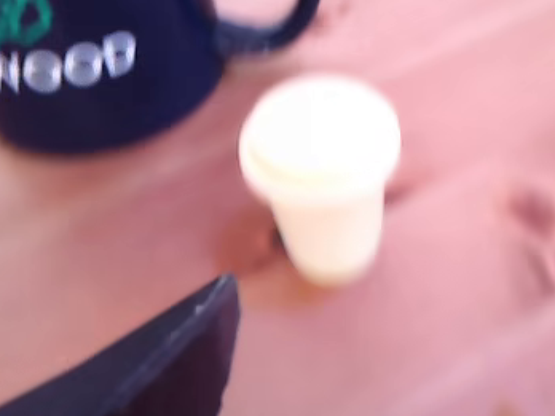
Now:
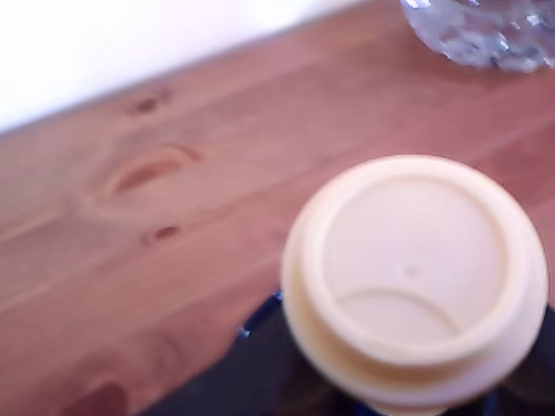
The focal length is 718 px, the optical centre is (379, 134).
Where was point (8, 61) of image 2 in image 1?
out of view
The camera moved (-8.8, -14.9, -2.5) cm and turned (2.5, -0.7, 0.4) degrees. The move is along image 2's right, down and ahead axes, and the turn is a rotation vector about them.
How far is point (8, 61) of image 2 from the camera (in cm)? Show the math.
Same point in image 1: out of view, so can't triangulate
Estimated depth: about 43.2 cm
